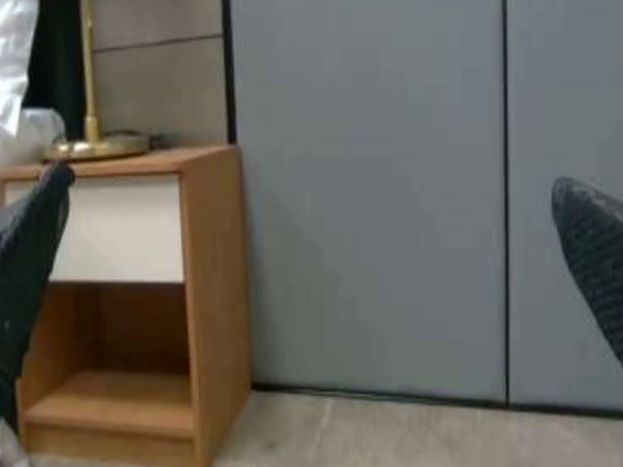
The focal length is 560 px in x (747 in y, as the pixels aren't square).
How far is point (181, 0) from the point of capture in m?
1.135

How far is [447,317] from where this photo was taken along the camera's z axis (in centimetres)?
111.7

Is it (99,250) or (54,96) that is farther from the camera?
(54,96)

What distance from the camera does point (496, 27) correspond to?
1.026 meters

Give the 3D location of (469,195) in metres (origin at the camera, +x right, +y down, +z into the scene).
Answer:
(0.298, -0.055, 1.076)

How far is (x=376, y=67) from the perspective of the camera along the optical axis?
1.082 m

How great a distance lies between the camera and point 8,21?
104.0 centimetres

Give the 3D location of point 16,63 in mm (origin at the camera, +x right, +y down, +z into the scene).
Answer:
(-583, -253, 1057)

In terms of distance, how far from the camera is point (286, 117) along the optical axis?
1.134 metres

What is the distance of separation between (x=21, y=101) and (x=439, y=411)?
92.2 cm

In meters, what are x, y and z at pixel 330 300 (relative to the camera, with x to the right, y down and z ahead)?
(0.039, 0.102, 1.166)

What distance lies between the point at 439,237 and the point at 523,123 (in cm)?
21.8

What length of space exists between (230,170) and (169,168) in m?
0.233

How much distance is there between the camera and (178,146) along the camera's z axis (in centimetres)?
118.3

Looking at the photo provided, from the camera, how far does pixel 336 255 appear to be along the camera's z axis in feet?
3.776

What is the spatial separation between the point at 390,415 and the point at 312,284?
246mm

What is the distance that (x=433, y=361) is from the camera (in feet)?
3.723

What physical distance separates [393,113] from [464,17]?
181mm

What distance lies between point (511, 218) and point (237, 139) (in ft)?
1.807
